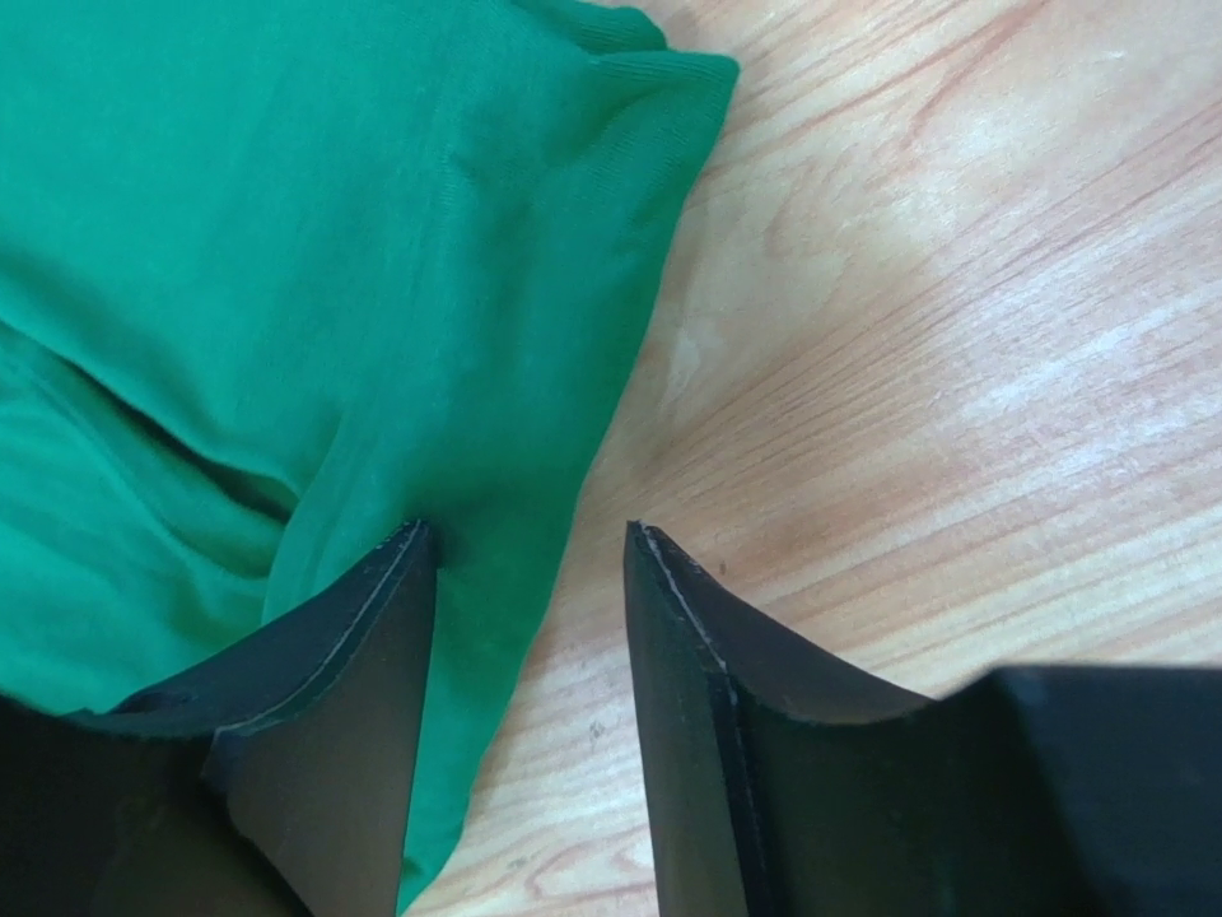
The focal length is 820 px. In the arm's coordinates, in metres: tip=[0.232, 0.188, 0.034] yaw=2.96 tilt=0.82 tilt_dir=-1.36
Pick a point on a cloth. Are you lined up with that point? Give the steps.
Cloth: pixel (192, 278)
Spot straight below the gripper: (567, 525)
Offset right in the picture: about -0.091 m
Offset up in the picture: about 0.053 m
Picture right, in the arm's axes = (cos(yaw), sin(yaw)) = (cos(2.96), sin(2.96)) = (-0.984, 0.181)
Picture up, in the arm's axes = (-sin(yaw), cos(yaw)) = (-0.181, -0.984)
Move = offset right * picture right + offset up * picture up = -0.091 * (-0.984, 0.181) + 0.053 * (-0.181, -0.984) = (0.080, -0.069) m
Goal = tip + move = (0.232, 0.188) + (0.080, -0.069) = (0.312, 0.119) m
Length of the move = sqrt(0.080^2 + (-0.069)^2) = 0.106 m
Lined up (within 0.02 m)? 0.106 >= 0.02, so no
